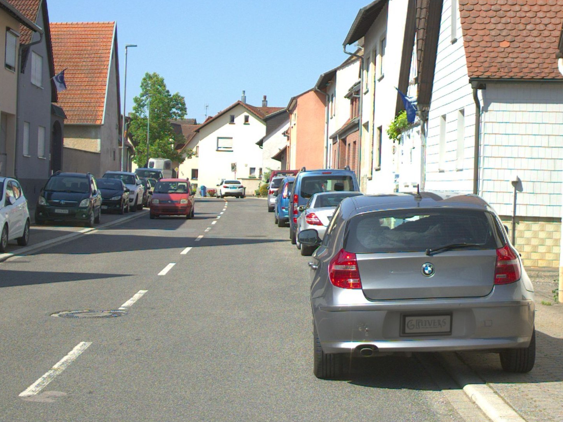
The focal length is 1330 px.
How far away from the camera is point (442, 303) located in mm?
9675

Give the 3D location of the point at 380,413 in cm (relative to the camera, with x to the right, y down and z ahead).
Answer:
(67, 136, 901)

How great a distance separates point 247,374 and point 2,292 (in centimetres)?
831

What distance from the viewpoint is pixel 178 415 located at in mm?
8884

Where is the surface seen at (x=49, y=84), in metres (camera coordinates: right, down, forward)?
(-9.43, -5.12, 54.38)

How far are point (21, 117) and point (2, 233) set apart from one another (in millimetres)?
24297

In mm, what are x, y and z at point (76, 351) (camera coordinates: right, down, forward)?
(-1858, 1266, 12087)

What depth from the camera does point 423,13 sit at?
117 ft

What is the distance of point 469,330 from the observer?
968cm

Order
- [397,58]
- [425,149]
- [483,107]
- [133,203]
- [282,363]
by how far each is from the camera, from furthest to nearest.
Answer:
[133,203]
[397,58]
[425,149]
[483,107]
[282,363]

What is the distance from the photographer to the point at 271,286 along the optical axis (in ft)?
63.6

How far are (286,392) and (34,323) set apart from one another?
17.0 ft

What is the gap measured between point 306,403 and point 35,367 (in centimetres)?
283

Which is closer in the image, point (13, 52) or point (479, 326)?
point (479, 326)

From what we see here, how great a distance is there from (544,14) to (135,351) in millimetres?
14209

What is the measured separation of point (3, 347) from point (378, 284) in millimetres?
4220

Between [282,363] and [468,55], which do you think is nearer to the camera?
[282,363]

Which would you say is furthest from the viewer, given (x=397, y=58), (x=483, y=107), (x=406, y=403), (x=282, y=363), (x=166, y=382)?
(x=397, y=58)

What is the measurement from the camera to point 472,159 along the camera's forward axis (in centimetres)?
2609

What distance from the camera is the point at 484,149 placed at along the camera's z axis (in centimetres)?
2422

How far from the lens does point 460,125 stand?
90.9ft

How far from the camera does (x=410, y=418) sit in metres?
9.03

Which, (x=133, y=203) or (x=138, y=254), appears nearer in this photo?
(x=138, y=254)
